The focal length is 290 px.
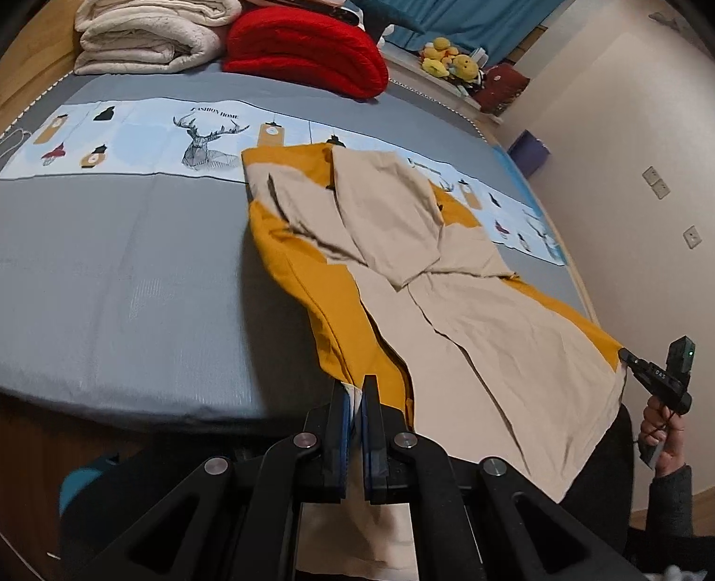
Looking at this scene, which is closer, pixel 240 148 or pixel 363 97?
pixel 240 148

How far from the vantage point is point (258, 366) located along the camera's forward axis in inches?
12.97

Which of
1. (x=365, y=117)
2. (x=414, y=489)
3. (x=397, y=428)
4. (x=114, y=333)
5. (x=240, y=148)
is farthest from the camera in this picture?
(x=365, y=117)

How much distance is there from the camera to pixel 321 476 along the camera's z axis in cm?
6.4

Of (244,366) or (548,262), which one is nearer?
(244,366)

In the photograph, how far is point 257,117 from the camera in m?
0.60

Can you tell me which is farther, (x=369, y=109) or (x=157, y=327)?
(x=369, y=109)

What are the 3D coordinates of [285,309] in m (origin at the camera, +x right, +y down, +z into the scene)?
(-0.098, 0.025, 0.384)

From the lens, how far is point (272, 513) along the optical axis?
1.83 inches

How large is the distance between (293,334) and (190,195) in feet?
0.95

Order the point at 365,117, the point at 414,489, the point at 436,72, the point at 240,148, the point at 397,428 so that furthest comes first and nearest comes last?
the point at 436,72 > the point at 365,117 > the point at 240,148 > the point at 397,428 > the point at 414,489

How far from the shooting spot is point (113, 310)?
0.27 metres

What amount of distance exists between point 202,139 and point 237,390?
500 mm

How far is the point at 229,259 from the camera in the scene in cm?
38.3

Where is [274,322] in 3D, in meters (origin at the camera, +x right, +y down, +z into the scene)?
(-0.109, 0.041, 0.367)

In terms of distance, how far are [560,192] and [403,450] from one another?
6.071ft

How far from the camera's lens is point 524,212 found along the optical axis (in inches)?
41.88

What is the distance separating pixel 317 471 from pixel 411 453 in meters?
0.03

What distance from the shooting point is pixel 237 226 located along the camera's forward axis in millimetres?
415

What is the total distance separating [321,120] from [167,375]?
727 millimetres

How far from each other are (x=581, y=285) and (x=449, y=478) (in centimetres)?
130.7

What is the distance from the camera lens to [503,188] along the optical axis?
42.43 inches

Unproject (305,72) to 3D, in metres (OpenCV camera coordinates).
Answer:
(-0.172, -0.731, 0.756)
